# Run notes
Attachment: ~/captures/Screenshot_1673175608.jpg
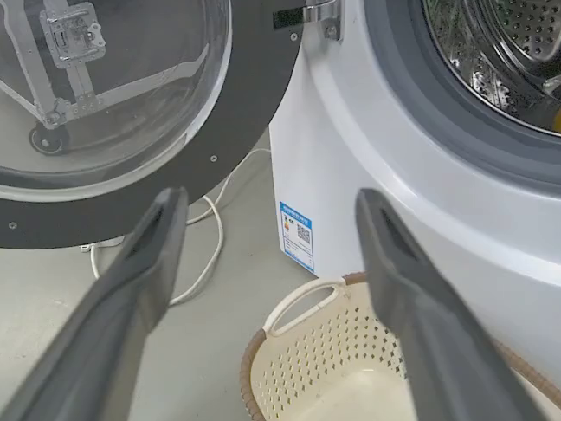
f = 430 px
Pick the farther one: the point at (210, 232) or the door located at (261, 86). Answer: I think the point at (210, 232).
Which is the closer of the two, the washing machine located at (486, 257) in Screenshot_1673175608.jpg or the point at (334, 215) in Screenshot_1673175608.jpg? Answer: Going with the washing machine located at (486, 257) in Screenshot_1673175608.jpg.
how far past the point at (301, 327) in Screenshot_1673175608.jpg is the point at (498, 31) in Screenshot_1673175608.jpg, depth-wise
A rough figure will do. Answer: It's 0.16 m deeper.
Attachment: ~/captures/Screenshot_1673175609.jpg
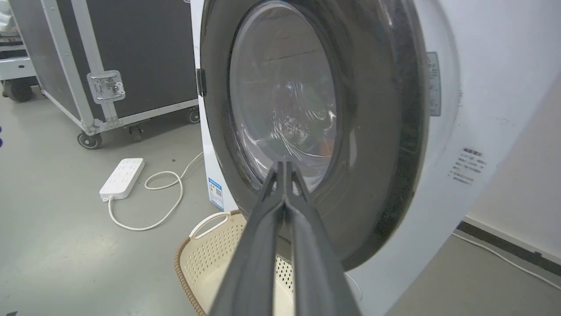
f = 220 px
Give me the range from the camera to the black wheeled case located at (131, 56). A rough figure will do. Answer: Maybe 0.92 m.
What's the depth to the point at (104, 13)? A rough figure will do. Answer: About 0.78 m from the camera.
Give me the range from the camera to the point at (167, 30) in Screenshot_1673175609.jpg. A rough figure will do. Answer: Approximately 0.99 m.
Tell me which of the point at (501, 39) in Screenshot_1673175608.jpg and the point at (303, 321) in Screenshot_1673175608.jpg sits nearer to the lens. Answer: The point at (303, 321) in Screenshot_1673175608.jpg is closer.
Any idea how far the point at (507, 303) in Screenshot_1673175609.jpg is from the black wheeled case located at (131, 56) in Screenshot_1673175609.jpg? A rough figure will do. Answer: Around 1.61 m, point to point.
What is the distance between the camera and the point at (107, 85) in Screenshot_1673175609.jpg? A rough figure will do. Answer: About 0.89 m.
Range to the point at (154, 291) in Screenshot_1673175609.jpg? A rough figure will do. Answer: I'd estimate 0.54 m.
